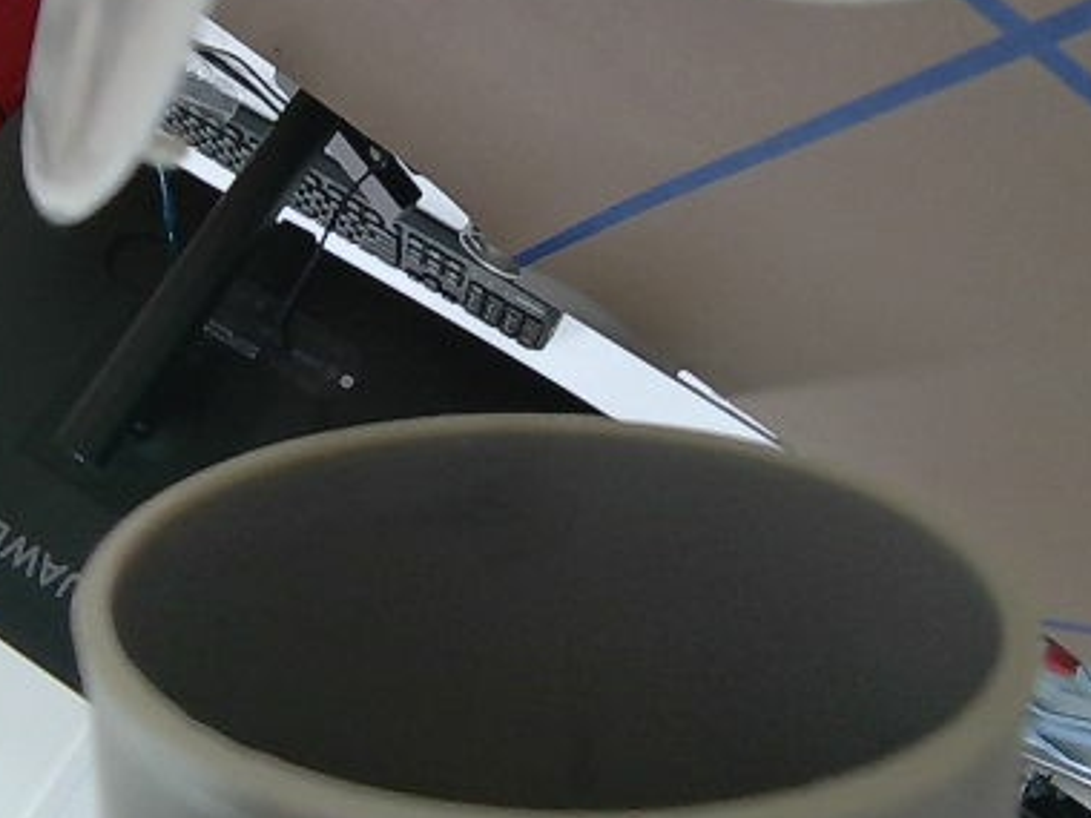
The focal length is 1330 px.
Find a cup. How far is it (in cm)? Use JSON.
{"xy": [463, 693], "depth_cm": 15.1}
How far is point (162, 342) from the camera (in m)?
0.774
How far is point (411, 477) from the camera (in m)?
0.148
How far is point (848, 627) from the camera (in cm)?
14.2
